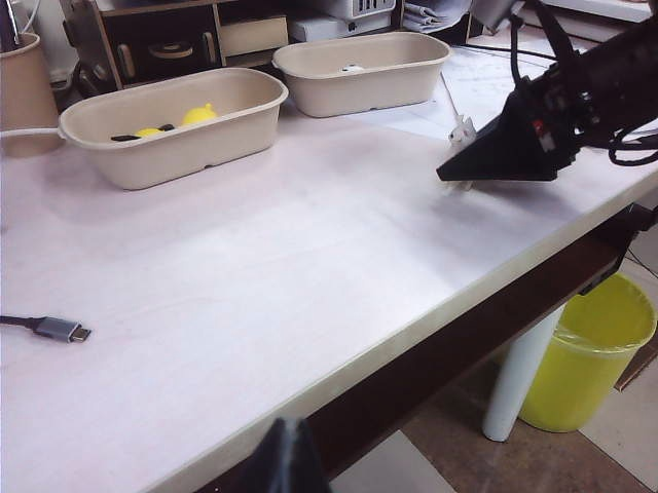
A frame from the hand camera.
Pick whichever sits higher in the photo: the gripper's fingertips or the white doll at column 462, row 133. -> In the photo, the white doll at column 462, row 133 appears higher than the gripper's fingertips.
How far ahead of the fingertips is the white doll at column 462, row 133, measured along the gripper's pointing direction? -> Something like 11.0 inches.
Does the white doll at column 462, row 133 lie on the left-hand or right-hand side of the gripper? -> I'm going with right.
